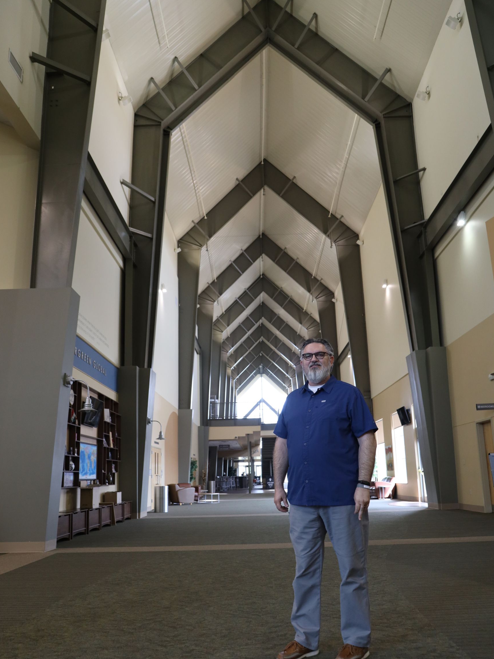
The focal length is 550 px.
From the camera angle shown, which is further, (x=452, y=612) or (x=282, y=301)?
(x=282, y=301)

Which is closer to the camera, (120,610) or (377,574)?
(120,610)

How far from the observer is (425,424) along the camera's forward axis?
1167 centimetres

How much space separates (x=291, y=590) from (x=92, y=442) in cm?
691

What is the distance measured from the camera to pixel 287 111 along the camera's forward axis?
650 inches

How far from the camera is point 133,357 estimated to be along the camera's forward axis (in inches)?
492

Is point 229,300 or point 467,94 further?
point 229,300

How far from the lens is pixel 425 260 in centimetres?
1213

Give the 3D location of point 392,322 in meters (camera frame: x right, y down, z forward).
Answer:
(4.19, -0.19, 15.71)

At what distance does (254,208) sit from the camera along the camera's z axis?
21556 millimetres

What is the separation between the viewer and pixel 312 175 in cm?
1826

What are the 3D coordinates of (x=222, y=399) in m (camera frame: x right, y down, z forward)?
(-1.46, 4.19, 32.63)

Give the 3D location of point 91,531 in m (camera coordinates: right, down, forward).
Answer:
(-2.57, 3.33, 9.02)

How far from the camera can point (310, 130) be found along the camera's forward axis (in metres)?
16.5

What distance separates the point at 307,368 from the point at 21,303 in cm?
525

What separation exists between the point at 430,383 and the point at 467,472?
6.35 ft

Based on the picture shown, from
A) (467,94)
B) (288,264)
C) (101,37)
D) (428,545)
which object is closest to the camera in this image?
(428,545)

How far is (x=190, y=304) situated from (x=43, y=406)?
43.9ft

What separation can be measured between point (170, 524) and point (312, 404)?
321 inches

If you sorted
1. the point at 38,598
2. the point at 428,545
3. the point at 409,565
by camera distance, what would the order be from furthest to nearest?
the point at 428,545, the point at 409,565, the point at 38,598

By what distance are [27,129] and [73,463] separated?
16.9 ft

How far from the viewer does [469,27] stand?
353 inches

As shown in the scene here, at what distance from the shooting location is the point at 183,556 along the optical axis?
589cm
